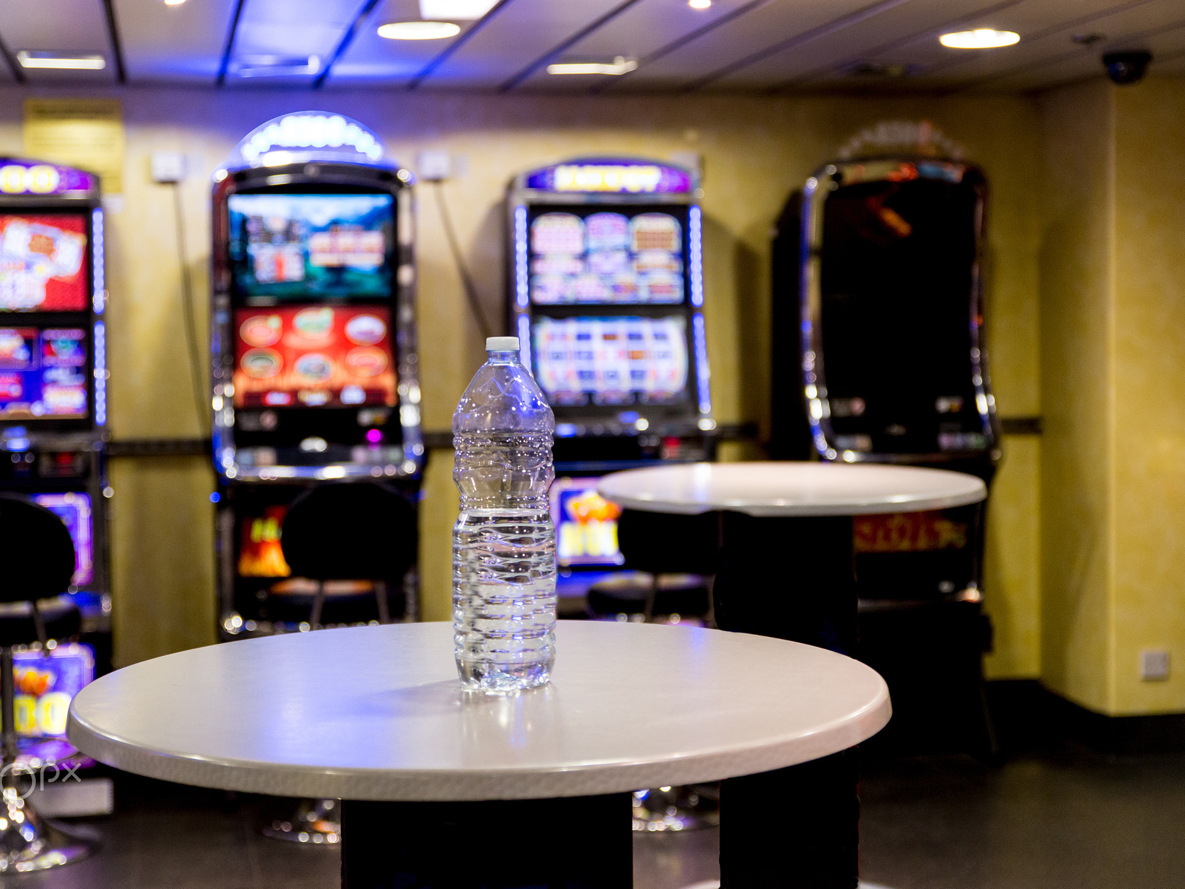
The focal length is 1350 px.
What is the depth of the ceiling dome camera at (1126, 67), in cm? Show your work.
Endpoints: (1101, 58), (1152, 58)
Actual size ≈ 18.7 cm
Apparent size = 1152 − 1101 = 51 px
Distance from the camera = focal length × actual size / apparent size = 1350 × 18.7 / 51 = 495.0 cm
